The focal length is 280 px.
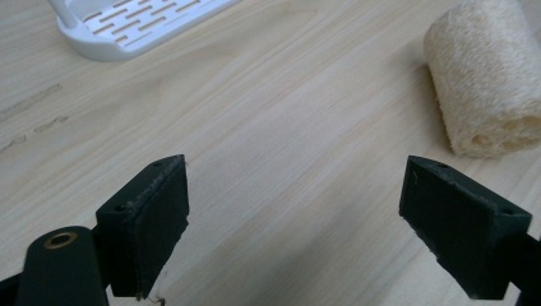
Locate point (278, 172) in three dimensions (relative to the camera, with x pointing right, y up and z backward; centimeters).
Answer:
(0.4, -1.0, -14.9)

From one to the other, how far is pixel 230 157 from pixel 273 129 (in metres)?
0.031

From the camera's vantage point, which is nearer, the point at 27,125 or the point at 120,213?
the point at 120,213

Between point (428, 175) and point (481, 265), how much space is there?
0.088 ft

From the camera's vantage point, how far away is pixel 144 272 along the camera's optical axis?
6.7 cm

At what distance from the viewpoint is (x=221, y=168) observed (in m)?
0.149

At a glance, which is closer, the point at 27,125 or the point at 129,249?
the point at 129,249

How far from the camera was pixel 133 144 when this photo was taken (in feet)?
0.507

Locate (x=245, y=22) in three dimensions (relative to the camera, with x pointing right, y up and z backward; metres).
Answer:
(-0.019, 0.099, -0.208)

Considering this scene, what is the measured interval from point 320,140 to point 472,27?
10.1 cm

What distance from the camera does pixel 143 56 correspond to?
188 mm

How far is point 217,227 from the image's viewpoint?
134 mm

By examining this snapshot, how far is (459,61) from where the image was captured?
14.6 centimetres

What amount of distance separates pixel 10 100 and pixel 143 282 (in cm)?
17.4

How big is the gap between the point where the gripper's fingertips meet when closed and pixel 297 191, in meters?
0.034

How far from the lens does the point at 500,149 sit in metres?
0.145

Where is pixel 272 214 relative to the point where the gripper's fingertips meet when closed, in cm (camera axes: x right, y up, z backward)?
(-0.9, -2.3, -2.4)

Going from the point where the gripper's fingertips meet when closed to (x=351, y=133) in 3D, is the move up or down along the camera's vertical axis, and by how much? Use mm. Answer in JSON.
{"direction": "up", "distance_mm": 19}

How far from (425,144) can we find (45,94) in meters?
0.231

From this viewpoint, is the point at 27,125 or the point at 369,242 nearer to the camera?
the point at 369,242

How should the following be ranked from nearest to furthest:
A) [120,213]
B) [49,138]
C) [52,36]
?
[120,213] < [49,138] < [52,36]

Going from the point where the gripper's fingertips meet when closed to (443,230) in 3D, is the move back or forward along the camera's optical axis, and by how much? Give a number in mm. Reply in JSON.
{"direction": "back", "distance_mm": 36}

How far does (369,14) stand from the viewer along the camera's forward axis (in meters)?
0.218

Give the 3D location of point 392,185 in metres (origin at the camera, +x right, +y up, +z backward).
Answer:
(0.065, -0.017, -0.148)

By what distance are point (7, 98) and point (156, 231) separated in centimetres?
16.9

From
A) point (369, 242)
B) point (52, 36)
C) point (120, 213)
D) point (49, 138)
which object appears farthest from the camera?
point (52, 36)

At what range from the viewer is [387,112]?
0.171m
